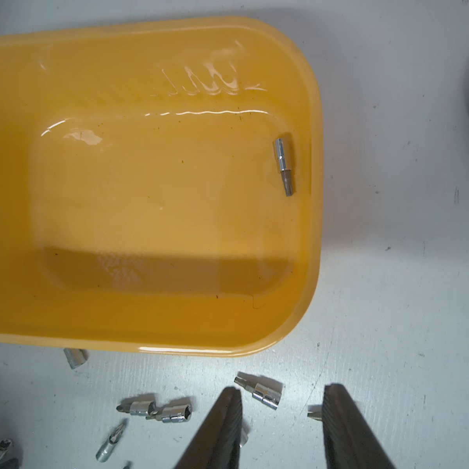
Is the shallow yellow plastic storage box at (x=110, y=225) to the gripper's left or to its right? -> left
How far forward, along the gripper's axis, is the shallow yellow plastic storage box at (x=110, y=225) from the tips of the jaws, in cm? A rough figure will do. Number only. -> 13
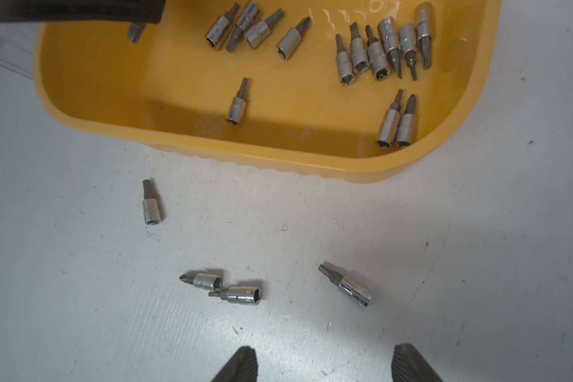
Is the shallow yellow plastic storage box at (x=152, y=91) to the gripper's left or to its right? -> left
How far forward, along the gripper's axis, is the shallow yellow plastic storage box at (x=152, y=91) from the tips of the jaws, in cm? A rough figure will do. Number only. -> 16
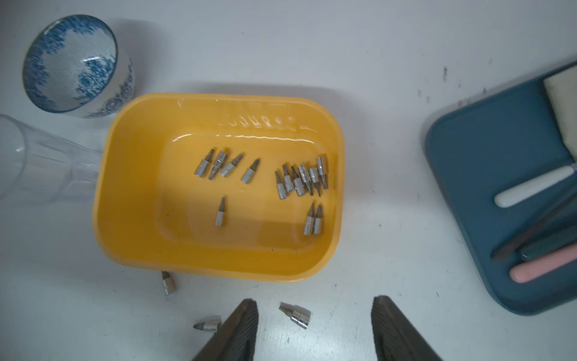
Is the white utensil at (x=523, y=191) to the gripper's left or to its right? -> right
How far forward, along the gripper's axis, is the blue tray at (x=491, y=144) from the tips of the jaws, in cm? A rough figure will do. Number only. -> 18
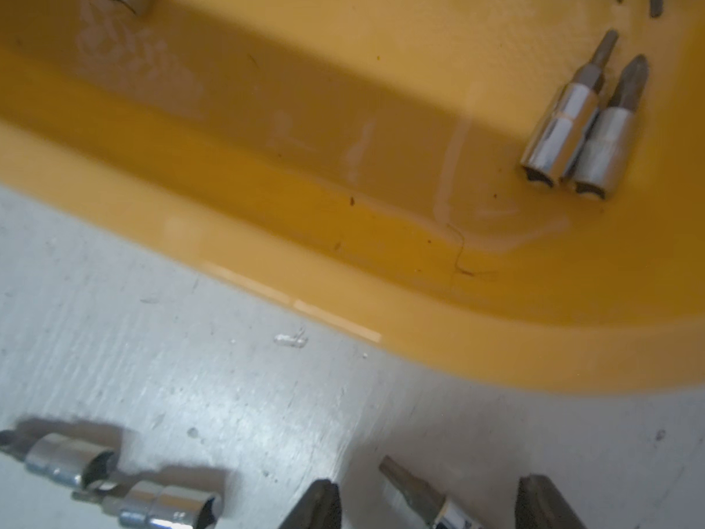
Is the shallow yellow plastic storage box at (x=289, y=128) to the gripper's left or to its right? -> left
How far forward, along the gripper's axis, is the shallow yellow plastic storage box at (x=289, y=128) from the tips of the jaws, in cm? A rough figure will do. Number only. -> 5
